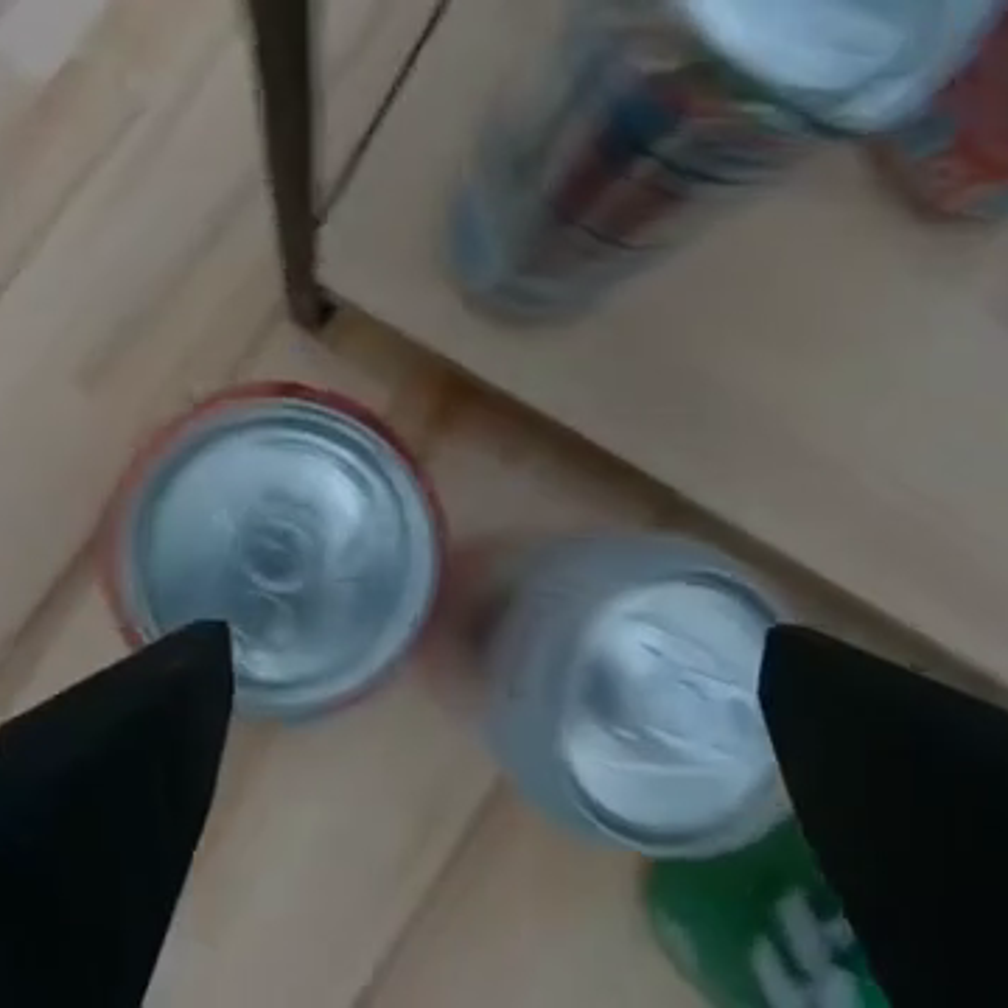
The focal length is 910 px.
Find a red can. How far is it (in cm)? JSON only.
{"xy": [278, 547], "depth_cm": 15.9}
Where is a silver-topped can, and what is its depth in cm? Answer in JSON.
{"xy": [645, 687], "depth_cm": 17.1}
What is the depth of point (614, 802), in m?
0.17
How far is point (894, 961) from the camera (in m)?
0.08
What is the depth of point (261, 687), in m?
0.16
